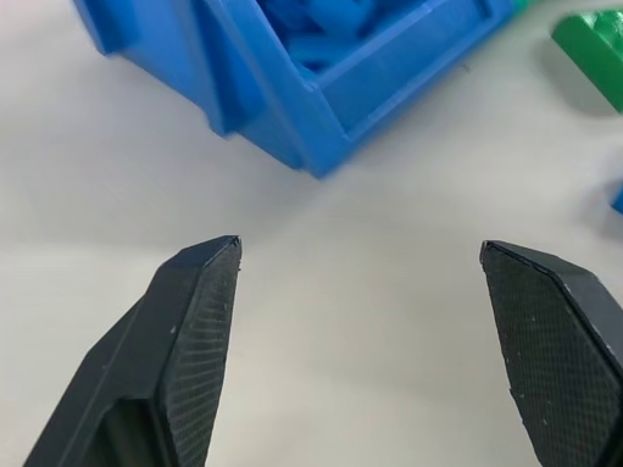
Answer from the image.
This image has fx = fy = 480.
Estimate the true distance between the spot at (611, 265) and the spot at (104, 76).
approx. 9.6 inches
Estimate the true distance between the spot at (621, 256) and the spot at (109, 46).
approx. 9.5 inches
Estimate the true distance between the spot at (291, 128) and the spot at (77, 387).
approx. 4.4 inches
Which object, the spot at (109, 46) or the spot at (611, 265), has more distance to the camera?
the spot at (109, 46)
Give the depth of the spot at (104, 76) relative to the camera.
approx. 9.8 inches
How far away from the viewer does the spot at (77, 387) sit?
approx. 2.4 inches
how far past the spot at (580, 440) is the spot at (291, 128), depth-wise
approx. 3.6 inches
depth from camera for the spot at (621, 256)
approx. 6.0 inches
